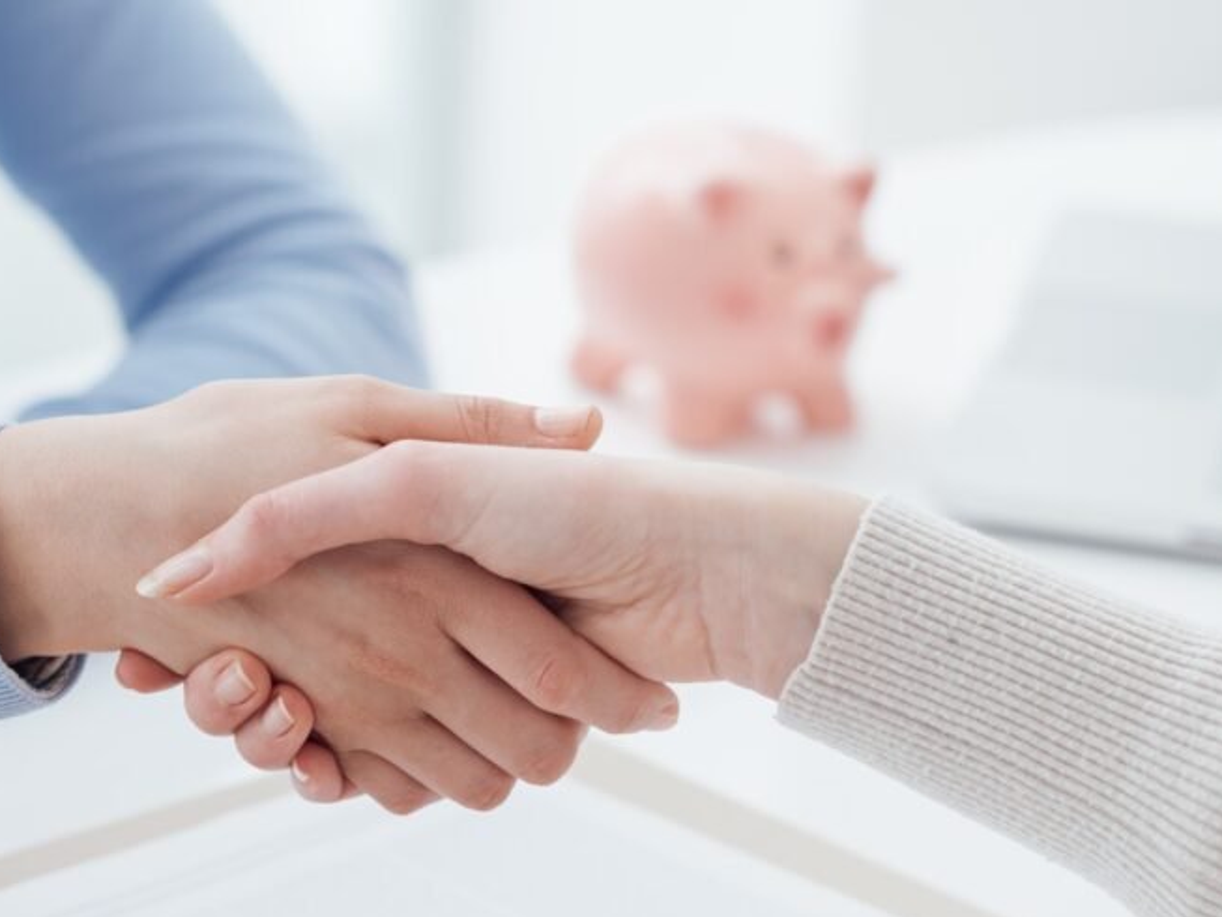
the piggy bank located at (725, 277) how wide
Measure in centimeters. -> 11.0 centimeters
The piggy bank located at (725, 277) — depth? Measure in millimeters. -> 1152 millimeters
